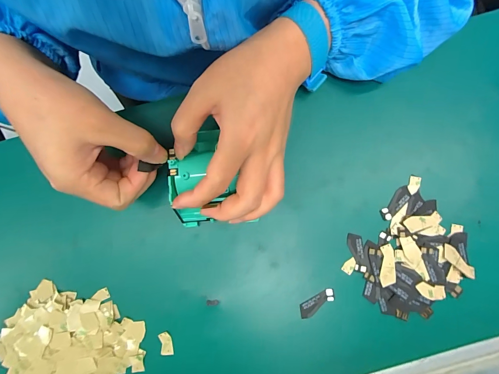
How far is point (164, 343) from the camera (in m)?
0.260
